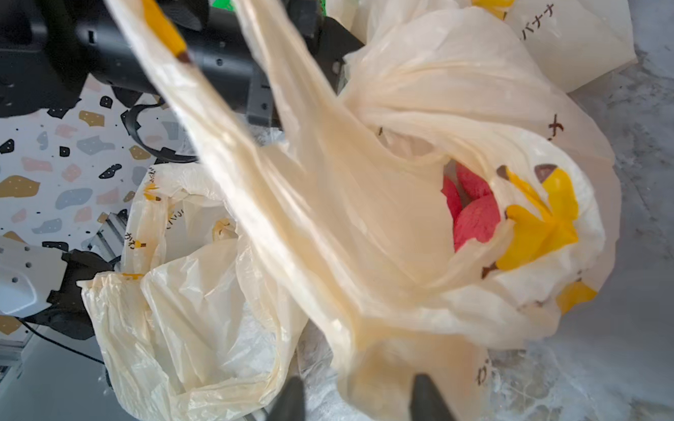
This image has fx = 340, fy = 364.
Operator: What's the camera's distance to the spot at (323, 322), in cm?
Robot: Around 10.8 cm.
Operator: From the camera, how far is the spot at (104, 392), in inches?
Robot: It's about 21.1 in away.
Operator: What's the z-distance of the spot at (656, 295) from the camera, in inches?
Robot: Somewhere near 9.5 in.
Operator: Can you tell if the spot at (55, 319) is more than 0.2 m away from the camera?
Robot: Yes.
